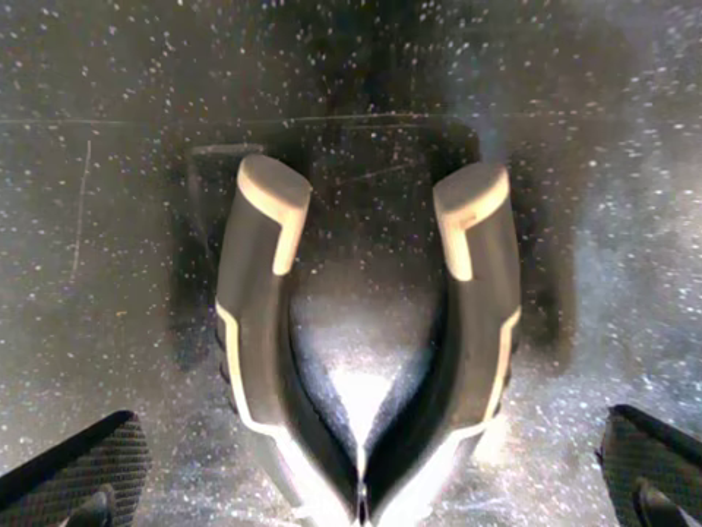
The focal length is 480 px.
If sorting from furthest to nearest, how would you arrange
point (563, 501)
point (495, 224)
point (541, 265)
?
1. point (563, 501)
2. point (541, 265)
3. point (495, 224)

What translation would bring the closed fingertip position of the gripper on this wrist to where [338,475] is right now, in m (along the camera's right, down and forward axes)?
(-0.005, 0.013, 0.013)

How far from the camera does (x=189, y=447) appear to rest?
117mm

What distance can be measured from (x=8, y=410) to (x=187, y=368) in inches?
1.77

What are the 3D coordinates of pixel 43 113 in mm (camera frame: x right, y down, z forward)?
(-53, -26, 82)

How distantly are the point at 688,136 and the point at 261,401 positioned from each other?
0.308ft

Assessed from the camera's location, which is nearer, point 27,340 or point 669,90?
point 669,90

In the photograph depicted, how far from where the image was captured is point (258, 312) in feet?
0.273

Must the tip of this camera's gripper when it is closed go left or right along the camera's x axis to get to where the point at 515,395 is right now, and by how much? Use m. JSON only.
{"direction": "right", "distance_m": 0.037}

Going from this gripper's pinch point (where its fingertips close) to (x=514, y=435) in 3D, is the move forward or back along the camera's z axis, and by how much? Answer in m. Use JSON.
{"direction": "forward", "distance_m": 0.021}

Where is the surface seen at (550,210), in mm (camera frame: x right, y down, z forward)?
(39, -10, 91)

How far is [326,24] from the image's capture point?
7.7 centimetres

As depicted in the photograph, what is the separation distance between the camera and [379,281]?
0.097 metres

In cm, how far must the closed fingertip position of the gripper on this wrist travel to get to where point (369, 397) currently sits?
1.5

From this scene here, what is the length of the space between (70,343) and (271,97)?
0.069 metres

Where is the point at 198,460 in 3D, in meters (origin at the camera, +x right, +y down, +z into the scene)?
(-0.038, 0.049, 0.119)

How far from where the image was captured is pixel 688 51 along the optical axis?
79mm

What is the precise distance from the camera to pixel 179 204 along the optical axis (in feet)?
0.294

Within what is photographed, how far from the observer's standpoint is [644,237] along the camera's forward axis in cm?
9.4

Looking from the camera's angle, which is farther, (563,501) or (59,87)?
(563,501)

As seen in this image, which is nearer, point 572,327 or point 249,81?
point 249,81

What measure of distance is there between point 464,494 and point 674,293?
0.073 m

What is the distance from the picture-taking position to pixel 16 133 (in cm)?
8.4

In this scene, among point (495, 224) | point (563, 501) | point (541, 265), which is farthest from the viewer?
point (563, 501)

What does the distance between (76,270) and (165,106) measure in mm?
39

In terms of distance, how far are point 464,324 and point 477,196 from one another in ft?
0.078

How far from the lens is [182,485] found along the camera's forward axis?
0.123 m
